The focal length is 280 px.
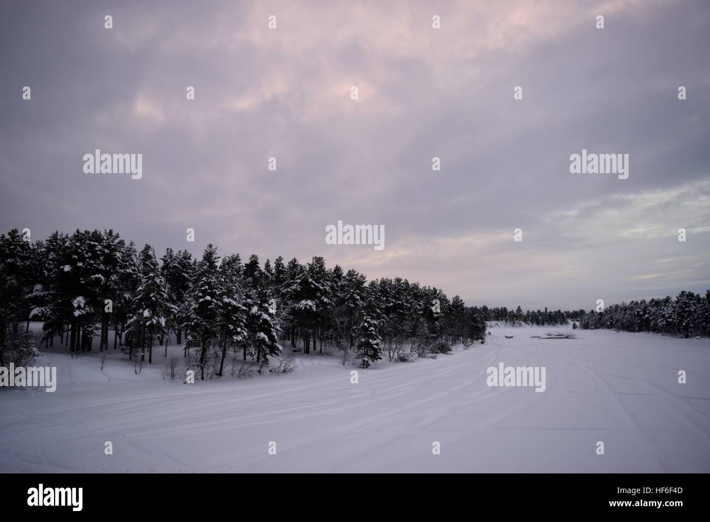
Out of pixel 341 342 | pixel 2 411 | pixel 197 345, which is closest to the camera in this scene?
pixel 2 411

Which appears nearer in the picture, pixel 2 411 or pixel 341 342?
pixel 2 411

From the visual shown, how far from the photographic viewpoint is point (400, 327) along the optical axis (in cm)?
5019

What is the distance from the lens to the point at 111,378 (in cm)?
2525

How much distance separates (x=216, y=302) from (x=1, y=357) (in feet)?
48.4

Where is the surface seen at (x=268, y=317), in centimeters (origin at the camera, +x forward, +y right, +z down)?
(3350, -1041, 684)

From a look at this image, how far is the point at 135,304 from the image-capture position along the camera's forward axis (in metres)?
32.3

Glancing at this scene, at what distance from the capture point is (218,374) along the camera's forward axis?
29.8 m

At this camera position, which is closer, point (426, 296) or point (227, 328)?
point (227, 328)

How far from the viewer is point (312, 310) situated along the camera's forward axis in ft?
134

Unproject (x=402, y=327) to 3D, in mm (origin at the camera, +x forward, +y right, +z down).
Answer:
(50844, 8674, 12183)

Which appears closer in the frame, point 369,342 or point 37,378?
point 37,378

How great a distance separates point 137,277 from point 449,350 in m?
61.2

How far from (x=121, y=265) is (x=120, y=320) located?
35.1ft

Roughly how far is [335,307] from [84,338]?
3438cm

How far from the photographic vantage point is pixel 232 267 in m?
34.2

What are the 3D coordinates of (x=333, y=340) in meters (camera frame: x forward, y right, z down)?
(53.75, -4.19, 15.53)

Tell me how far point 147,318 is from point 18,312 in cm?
988

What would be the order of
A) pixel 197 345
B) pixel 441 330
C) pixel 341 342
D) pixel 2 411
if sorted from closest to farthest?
1. pixel 2 411
2. pixel 197 345
3. pixel 341 342
4. pixel 441 330

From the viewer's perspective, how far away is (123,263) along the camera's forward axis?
39312mm

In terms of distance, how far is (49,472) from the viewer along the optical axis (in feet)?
27.6

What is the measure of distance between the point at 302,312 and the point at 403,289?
104 feet

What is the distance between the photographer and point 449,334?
74562mm
